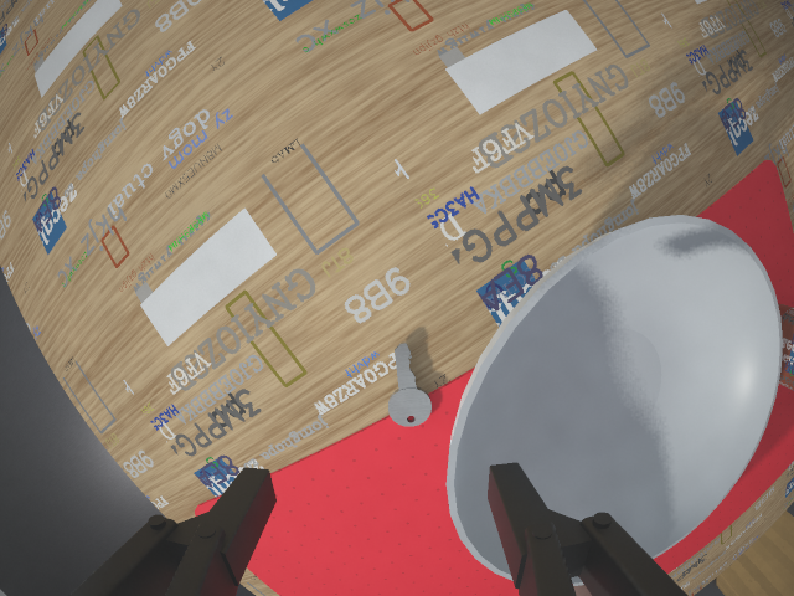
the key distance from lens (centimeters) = 18
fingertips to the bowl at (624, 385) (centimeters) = 15
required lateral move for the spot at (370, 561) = left
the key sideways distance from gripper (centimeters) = 1 to the right
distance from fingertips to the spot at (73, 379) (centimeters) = 22
